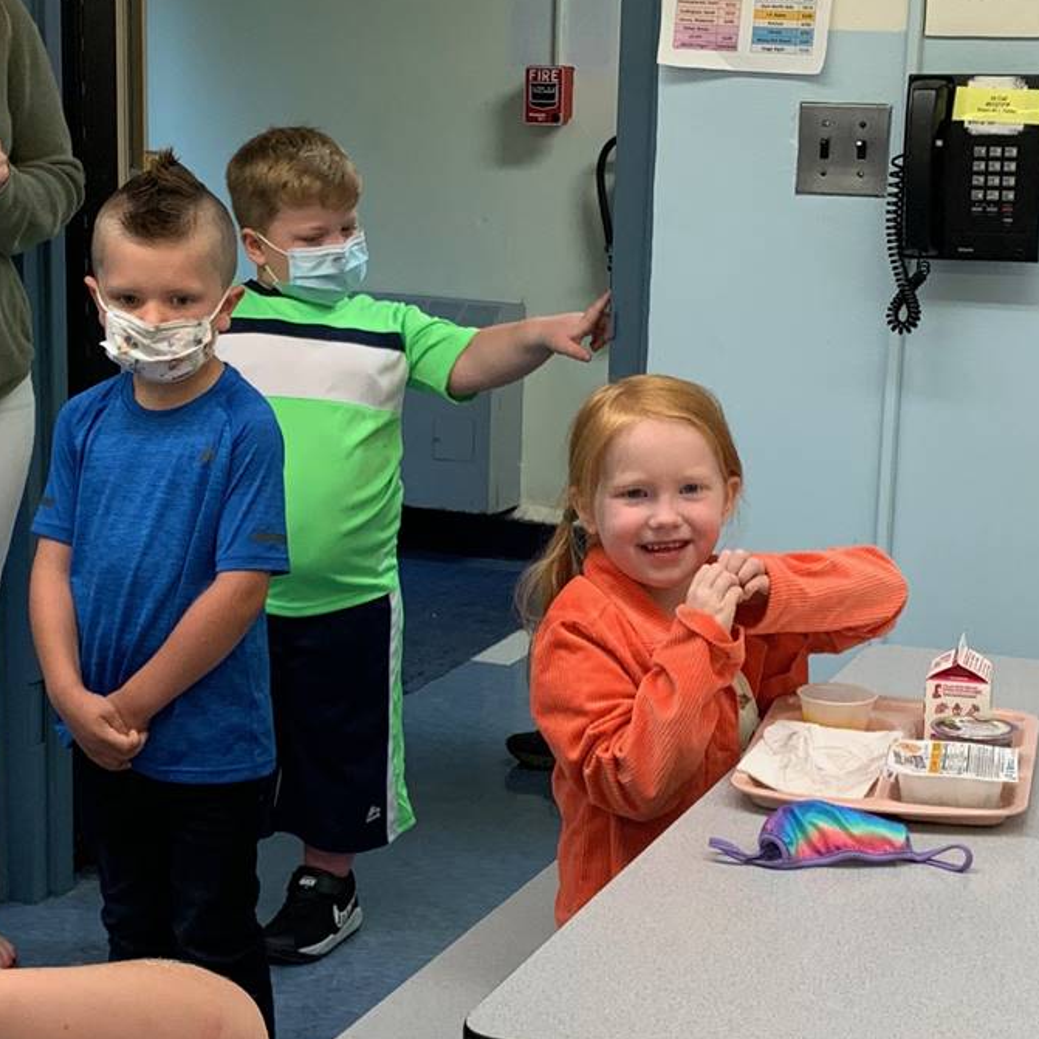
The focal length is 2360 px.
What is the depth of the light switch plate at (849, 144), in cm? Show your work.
Endpoints: (796, 150), (892, 150)
Actual size ≈ 12.2 cm
Size in the image = 892 - 796 = 96 px
Depth = focal length * actual size / size in the image = 2360 * 12.2 / 96 = 299.9 cm
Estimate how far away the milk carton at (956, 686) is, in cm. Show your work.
Endpoints: (960, 643), (960, 737)
Actual size ≈ 8.4 cm
Size in the image = 737 - 643 = 94 px
Depth = focal length * actual size / size in the image = 2360 * 8.4 / 94 = 210.9 cm
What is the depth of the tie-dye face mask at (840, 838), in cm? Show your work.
Endpoints: (708, 846), (970, 851)
Actual size ≈ 20.5 cm
Size in the image = sqrt((970 - 708)^2 + (851 - 846)^2) = 262 px
Depth = focal length * actual size / size in the image = 2360 * 20.5 / 262 = 184.7 cm
